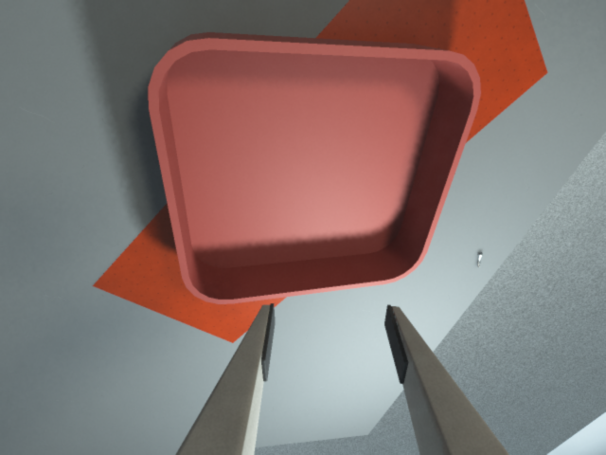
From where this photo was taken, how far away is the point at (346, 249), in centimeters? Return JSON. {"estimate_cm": 43.6}
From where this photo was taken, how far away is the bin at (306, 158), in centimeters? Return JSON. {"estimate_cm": 34.8}
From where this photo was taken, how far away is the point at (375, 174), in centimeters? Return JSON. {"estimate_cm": 38.0}
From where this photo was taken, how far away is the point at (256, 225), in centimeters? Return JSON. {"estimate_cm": 38.1}
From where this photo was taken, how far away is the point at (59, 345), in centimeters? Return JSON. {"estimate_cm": 41.8}
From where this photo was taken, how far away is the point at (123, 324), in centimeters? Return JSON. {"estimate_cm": 42.4}
